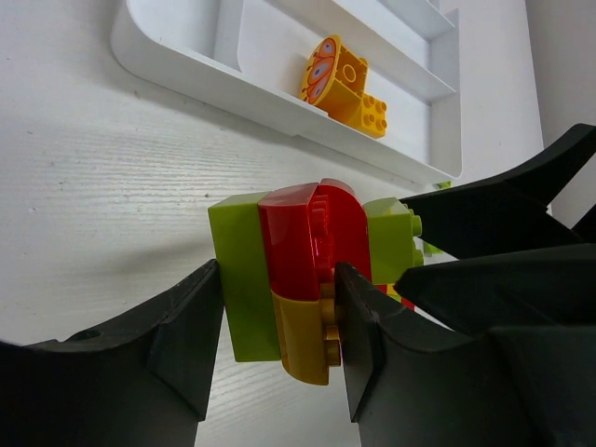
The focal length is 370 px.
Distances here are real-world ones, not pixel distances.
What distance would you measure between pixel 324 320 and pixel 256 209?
0.149 ft

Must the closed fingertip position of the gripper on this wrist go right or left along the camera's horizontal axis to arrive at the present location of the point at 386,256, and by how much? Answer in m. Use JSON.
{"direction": "right", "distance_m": 0.044}

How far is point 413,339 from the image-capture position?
0.071 metres

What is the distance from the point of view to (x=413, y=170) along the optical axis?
0.346 metres

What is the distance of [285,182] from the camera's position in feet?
0.913

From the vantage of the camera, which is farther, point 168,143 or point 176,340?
point 168,143

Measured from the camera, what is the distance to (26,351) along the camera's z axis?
4.1 centimetres

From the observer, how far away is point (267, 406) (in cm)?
25.1

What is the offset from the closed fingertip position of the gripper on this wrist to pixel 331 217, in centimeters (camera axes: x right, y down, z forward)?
(1.9, -2.1, 0.5)

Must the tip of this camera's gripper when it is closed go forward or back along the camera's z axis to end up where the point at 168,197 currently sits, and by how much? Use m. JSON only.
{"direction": "forward", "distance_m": 0.073}

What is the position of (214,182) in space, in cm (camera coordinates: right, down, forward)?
(-5.7, -3.0, 24.2)

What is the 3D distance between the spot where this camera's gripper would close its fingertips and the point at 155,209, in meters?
0.108

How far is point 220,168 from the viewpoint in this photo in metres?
0.246

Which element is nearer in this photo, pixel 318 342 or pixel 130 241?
pixel 318 342

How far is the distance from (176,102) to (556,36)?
0.737 metres

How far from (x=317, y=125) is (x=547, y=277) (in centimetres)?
18.1

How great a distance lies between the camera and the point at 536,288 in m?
0.130

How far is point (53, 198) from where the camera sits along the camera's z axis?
0.185 m

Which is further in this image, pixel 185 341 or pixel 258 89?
pixel 258 89

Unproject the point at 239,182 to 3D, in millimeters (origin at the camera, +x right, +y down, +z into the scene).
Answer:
(-42, -33, 254)

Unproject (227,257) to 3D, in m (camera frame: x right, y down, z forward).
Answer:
(-0.027, 0.011, 0.134)

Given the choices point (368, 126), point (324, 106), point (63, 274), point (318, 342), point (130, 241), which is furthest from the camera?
point (368, 126)

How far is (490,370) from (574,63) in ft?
2.666

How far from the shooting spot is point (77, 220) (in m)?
0.191

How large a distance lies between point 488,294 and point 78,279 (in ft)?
0.636

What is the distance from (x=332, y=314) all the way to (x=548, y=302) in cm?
8.0

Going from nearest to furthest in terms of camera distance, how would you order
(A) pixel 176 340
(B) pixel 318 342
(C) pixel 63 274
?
(A) pixel 176 340, (B) pixel 318 342, (C) pixel 63 274
